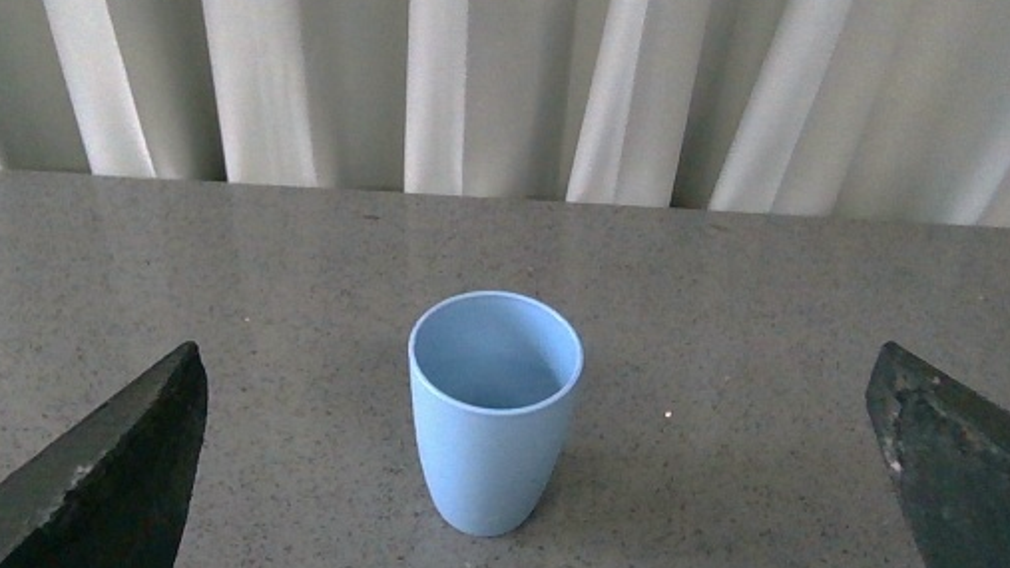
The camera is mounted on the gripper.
### Can you estimate how wide the blue cup seen at (x=493, y=413) actually is in cm? Roughly is fine. Tell me briefly.
About 7 cm.

### The blue cup seen at (x=493, y=413) — how long is it in cm? Roughly is fine. Tell me briefly.
12 cm.

### Depth reading at the blue cup seen at (x=493, y=413) in cm? Roughly is fine. Answer in a sentence.
The depth is 32 cm.

